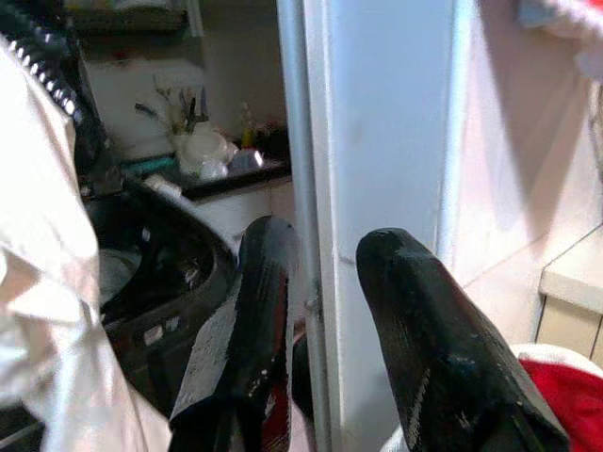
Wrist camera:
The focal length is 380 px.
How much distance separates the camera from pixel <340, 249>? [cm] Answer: Approx. 43.1 centimeters.
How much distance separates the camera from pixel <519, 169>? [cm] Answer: Approx. 34.2 centimeters.
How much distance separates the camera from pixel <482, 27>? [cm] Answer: Approx. 25.7 centimeters.
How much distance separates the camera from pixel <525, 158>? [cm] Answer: Approx. 34.1 centimeters.
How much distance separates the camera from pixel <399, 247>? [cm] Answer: Approx. 8.3 centimeters.
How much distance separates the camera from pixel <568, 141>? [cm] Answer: Approx. 38.9 centimeters.
